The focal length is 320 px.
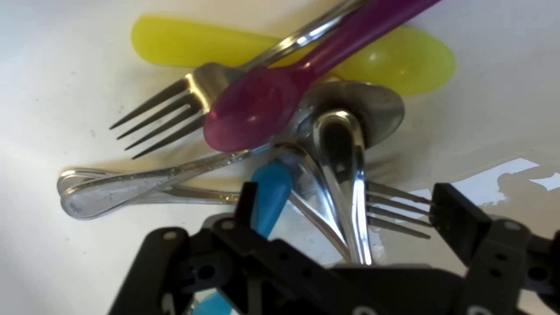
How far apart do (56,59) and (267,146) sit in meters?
0.125

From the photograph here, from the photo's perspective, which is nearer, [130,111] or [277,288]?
[277,288]

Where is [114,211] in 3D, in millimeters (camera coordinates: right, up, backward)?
(-104, -33, -199)

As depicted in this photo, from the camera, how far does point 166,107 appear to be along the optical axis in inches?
6.78

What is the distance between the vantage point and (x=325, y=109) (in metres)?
0.163

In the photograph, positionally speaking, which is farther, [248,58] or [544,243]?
[248,58]

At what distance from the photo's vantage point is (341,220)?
6.85 inches

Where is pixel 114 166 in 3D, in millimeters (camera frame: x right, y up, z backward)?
(-99, -4, -190)

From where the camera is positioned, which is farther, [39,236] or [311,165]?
[39,236]

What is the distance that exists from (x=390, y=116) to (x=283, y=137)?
2.18 inches

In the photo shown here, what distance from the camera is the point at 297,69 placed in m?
0.155

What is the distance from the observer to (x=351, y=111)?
0.161 metres

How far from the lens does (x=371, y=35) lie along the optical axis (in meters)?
0.153

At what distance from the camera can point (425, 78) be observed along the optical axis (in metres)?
0.162

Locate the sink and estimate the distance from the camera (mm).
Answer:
(43, 127), 187 mm

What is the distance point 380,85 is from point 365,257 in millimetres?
92

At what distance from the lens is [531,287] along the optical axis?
11.5 centimetres

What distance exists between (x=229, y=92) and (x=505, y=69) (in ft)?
0.450
